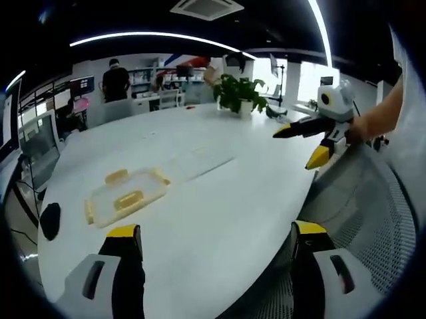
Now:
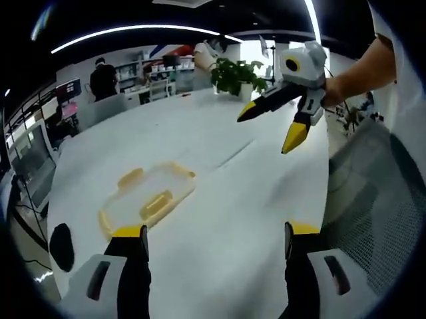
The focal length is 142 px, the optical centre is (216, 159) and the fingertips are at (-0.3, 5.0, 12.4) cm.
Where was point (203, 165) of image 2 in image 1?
[181, 175]
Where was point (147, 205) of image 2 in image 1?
[120, 199]
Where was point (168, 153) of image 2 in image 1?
[155, 160]
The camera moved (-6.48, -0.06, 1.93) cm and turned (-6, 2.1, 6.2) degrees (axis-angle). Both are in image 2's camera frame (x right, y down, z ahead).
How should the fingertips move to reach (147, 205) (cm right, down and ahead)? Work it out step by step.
Same point in image 1: (120, 199)
Lens distortion: too large to triangulate
Depth: about 17.5 cm
Right of the camera: about -9.7 cm
Down from the camera: about 6.5 cm
Offset = (right, down, depth) - fingertips = (-9.7, 6.5, 17.5) - (-0.3, 5.0, 12.4) = (-9.4, 1.5, 5.1) cm
Would closing now pinch that exact spot? no
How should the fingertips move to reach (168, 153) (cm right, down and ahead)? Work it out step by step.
Same point in image 1: (155, 160)
Lens distortion: too large to triangulate
Depth: about 35.0 cm
Right of the camera: about -12.3 cm
Down from the camera: about -1.8 cm
Offset = (right, down, depth) - fingertips = (-12.3, -1.8, 35.0) - (-0.3, 5.0, 12.4) = (-12.0, -6.8, 22.6) cm
Would closing now pinch that exact spot? no
